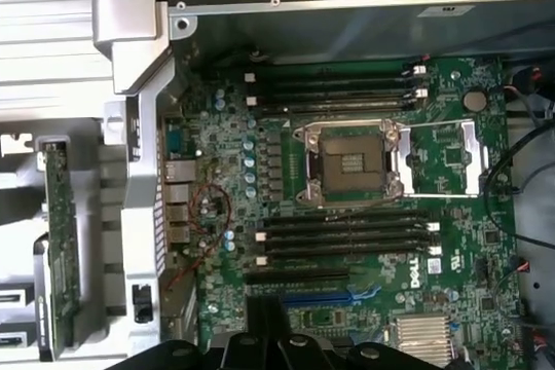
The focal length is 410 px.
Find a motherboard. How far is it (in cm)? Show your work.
Location: (324, 183)
Edges: (337, 62), (345, 344)
Span in pixels = √((345 - 337)² + (344 - 62)²) = 282 px
True span ≈ 25.0 cm
Depth = focal length × true span / span in pixels = 410 × 25.0 / 282 = 36.3 cm
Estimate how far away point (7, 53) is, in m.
0.387
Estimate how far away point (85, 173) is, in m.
0.379
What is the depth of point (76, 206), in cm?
37.5
